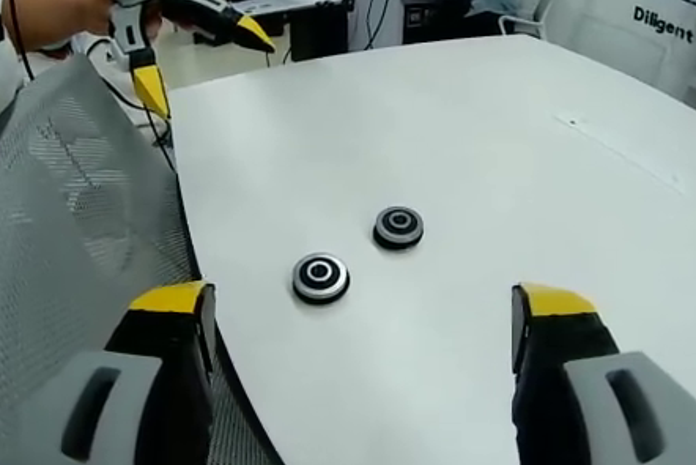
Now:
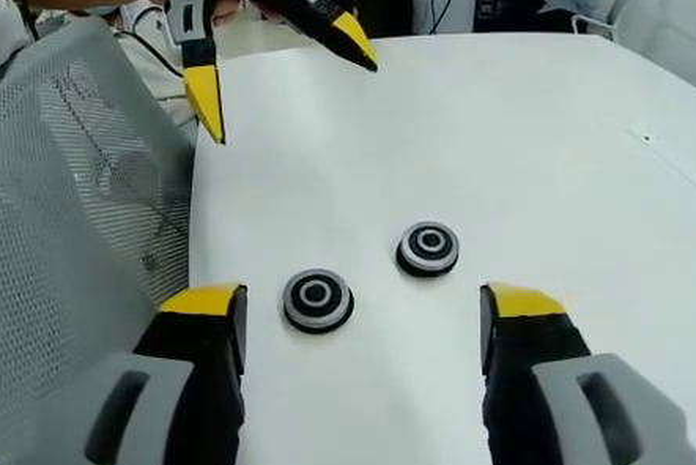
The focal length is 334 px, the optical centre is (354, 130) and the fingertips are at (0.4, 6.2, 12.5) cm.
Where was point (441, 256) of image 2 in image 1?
[409, 230]
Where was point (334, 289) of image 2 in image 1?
[333, 266]
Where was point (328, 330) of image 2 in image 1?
[332, 300]
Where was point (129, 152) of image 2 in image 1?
[112, 180]
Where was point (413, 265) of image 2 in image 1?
[387, 240]
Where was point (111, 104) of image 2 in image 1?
[100, 136]
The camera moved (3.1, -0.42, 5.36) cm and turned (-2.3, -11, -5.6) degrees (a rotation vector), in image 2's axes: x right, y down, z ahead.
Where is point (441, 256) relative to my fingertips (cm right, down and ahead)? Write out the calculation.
Same point in image 1: (409, 230)
Lens distortion: too large to triangulate
Depth by eye ≈ 20.8 cm
Right of the camera ≈ 5.9 cm
Down from the camera ≈ 8.4 cm
Offset = (right, down, depth) - fingertips = (5.9, 8.4, 20.8) - (0.4, 6.2, 12.5) = (5.5, 2.2, 8.3) cm
Between the fingers? no
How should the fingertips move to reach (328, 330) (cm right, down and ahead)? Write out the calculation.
Same point in image 1: (332, 300)
Lens distortion: large, but it mostly cancels out here
With the camera's turn undone = (332, 300) rotated by (2.3, 11, 5.6) degrees = (380, 284)
Parallax in x = 380 - 328 = 52 px
Pixels from centre = 380 - 354 = 26 px
Depth = (focal length · move right - pixels from centre · move ahead) / parallax = (334 · 3.1 - 26 · 5.36) / 52 = (1035.4 - 139.36) / 52 = 896.04 / 52 = 17.2 cm
Right of the camera ≈ -1.5 cm
Down from the camera ≈ 11.8 cm
Offset = (right, down, depth) - fingertips = (-1.5, 11.8, 17.2) - (0.4, 6.2, 12.5) = (-1.9, 5.6, 4.7) cm
Between the fingers? no
